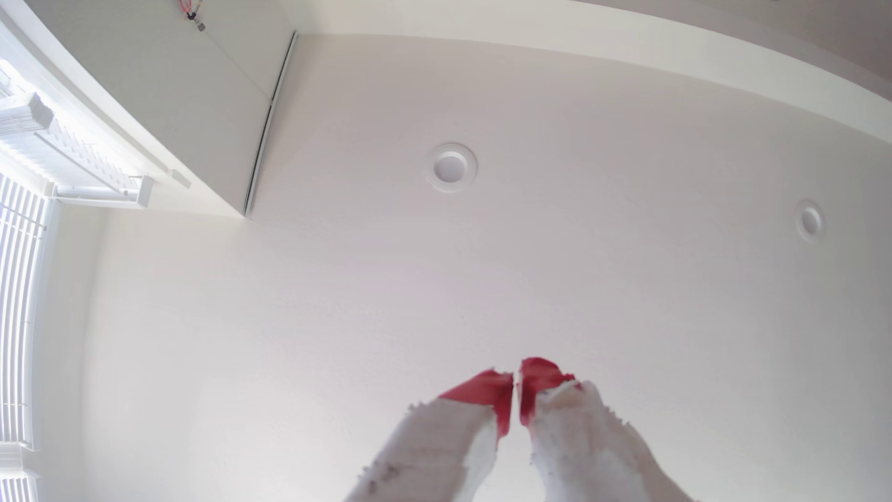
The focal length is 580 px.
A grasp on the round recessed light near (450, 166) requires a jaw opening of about twelve centimetres.
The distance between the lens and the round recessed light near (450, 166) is one hundred thirty-three centimetres.
